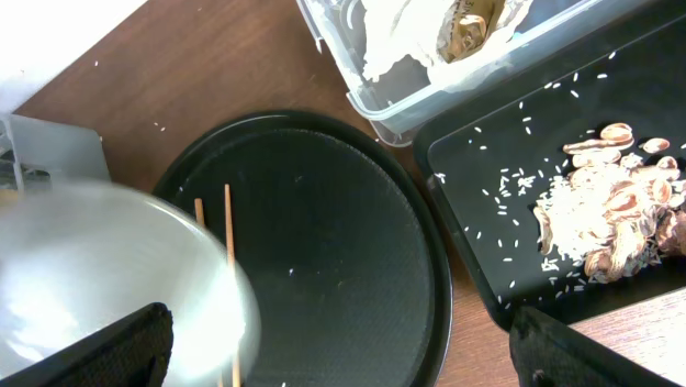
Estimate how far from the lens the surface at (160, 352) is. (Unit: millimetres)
about 89 mm

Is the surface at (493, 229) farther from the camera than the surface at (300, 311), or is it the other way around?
the surface at (300, 311)

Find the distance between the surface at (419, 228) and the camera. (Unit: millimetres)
about 332 mm

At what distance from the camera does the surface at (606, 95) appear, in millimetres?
about 293 mm

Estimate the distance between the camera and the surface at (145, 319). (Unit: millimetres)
about 82 mm

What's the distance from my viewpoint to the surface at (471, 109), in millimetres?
about 319 mm

